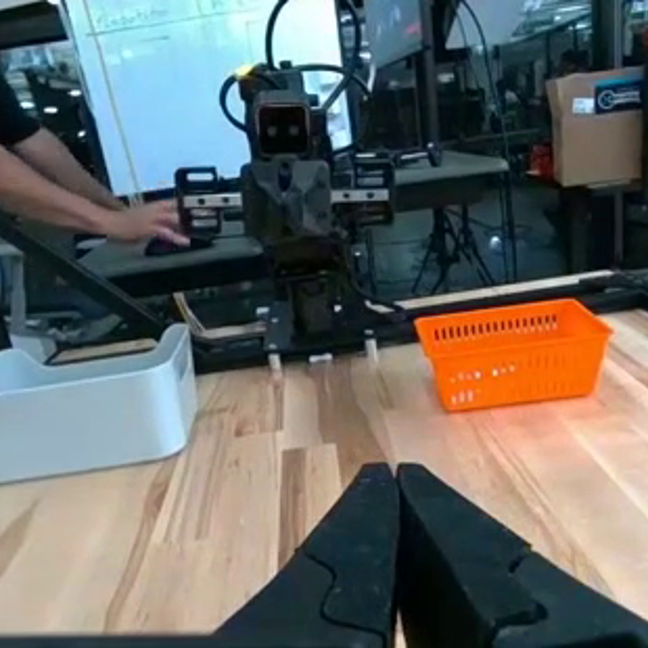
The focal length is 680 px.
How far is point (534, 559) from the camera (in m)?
0.072
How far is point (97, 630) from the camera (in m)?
0.371
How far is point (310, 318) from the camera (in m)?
0.754
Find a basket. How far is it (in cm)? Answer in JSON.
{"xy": [517, 354], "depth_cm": 55.4}
